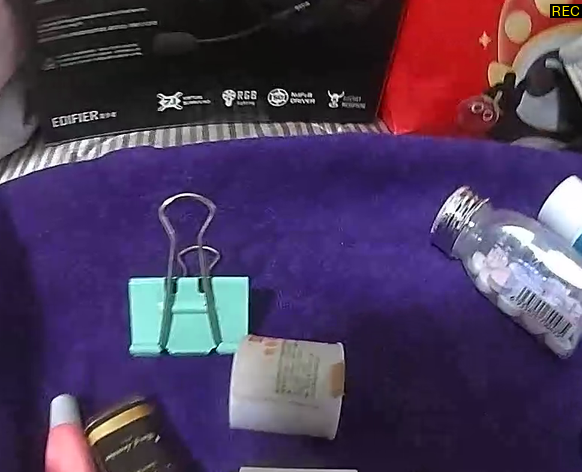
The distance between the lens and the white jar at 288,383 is 12.1 centimeters.
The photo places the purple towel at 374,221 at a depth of 21.3 centimeters.
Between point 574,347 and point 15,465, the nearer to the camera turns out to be point 15,465.
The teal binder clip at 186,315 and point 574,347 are 15.6 centimeters apart.
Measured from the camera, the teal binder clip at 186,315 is 15.2 centimeters away.
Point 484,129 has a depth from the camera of 28.6 centimeters.
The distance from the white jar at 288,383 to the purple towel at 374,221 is 11.1 centimeters.
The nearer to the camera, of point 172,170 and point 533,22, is point 172,170.
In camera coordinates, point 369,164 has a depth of 20.9 centimeters.
